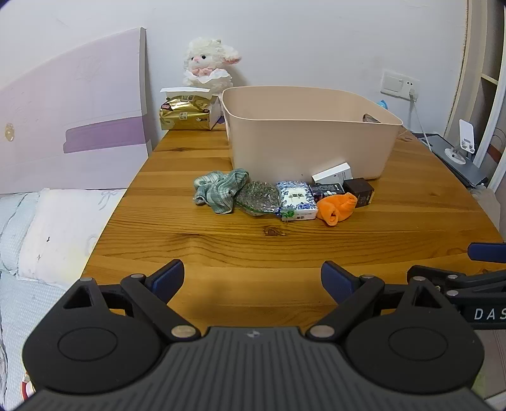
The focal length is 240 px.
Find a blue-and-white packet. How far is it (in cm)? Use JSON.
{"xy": [297, 199], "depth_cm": 31.5}
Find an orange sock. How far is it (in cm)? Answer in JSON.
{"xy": [336, 205], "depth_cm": 30.8}
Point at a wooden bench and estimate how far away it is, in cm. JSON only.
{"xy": [221, 249], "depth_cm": 27.8}
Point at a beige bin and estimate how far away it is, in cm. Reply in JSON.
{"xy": [310, 139], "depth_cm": 30.2}
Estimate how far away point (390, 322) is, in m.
0.06
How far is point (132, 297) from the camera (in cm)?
7.5
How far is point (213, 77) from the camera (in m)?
0.55
